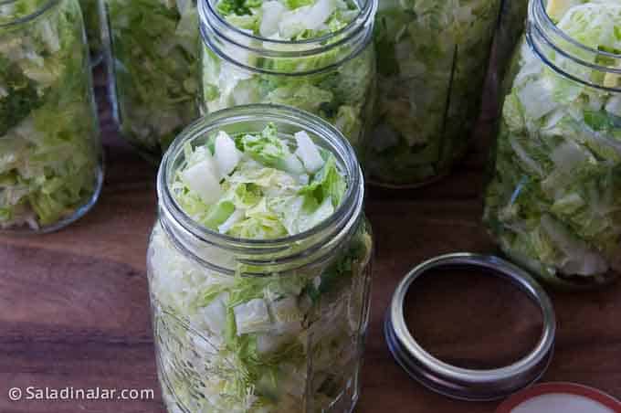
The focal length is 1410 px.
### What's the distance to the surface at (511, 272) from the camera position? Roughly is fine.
74 cm

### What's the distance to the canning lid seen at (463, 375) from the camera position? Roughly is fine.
69 cm

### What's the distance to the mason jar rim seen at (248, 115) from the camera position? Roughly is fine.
64 cm

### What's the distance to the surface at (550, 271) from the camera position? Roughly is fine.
74 cm

